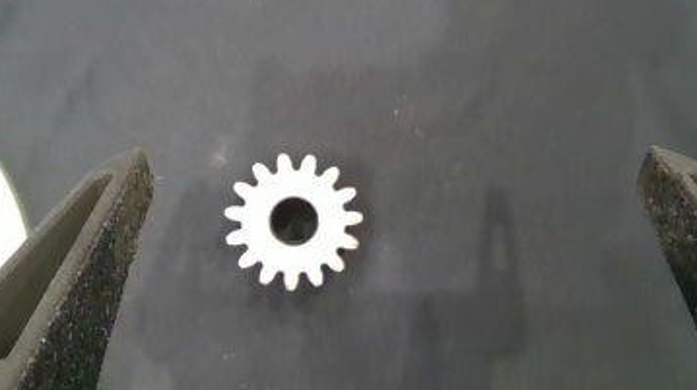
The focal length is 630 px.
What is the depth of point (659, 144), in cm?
22.6
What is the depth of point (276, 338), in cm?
21.9
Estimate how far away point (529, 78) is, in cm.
22.3
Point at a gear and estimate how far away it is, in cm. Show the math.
Pixel: (292, 214)
Endpoints: (249, 266), (337, 178)
Apparent size = sqrt((337 - 249)**2 + (266 - 178)**2) = 124 px
True size ~ 3.9 cm
Distance = focal length * true size / apparent size = 630 * 3.9 / 124 = 19.8 cm
